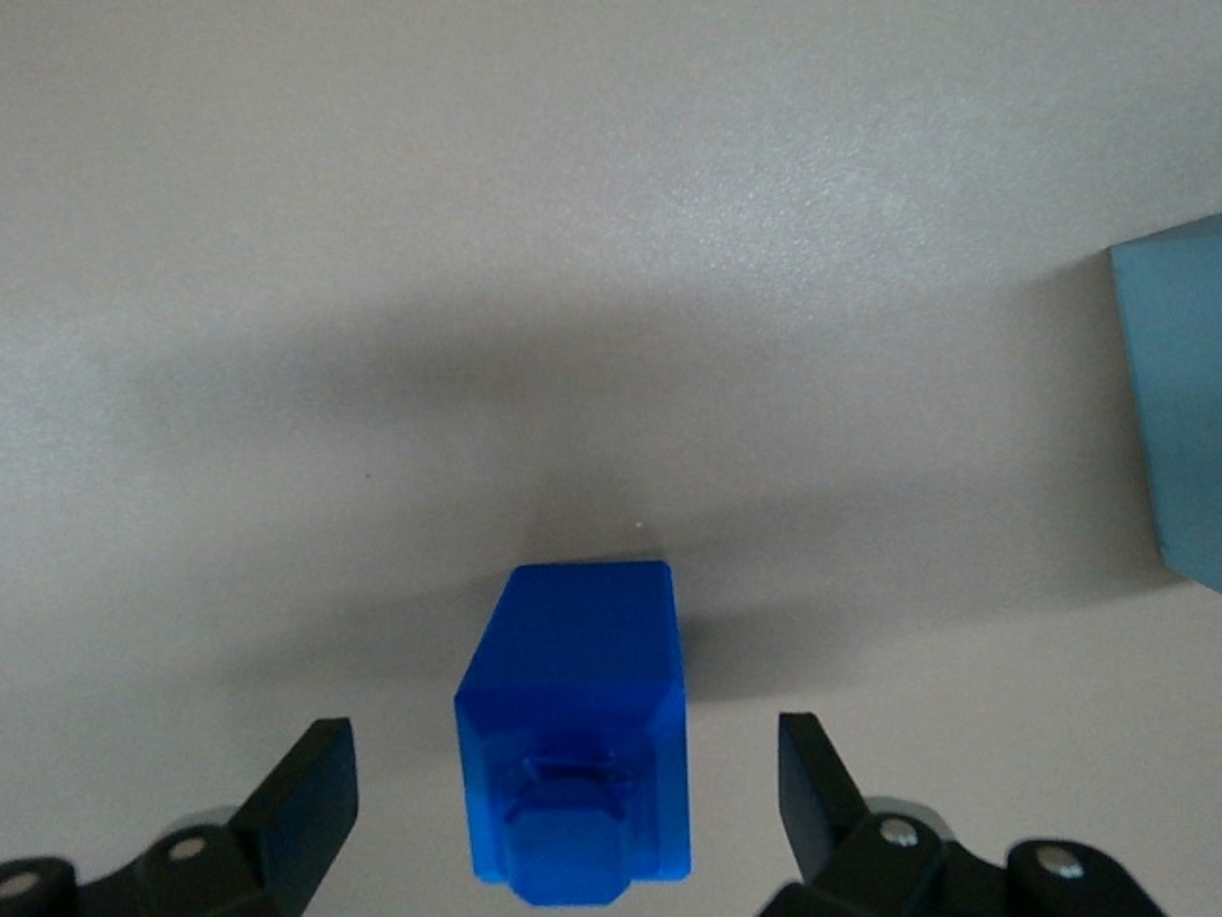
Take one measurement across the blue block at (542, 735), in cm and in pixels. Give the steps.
Actual size: about 4.4 cm
Opposite edges: (459, 739), (685, 730)
Size in the image = sqrt((685 - 459)^2 + (739 - 730)^2) = 226 px
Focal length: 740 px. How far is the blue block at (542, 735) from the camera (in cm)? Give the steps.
Depth = focal length * actual size / size in the image = 740 * 4.4 / 226 = 14.4 cm
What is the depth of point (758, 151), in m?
0.185
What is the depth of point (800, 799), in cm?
11.9
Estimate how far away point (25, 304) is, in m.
0.198
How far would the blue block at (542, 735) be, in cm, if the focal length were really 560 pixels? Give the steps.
Depth = focal length * actual size / size in the image = 560 * 4.4 / 226 = 10.9 cm
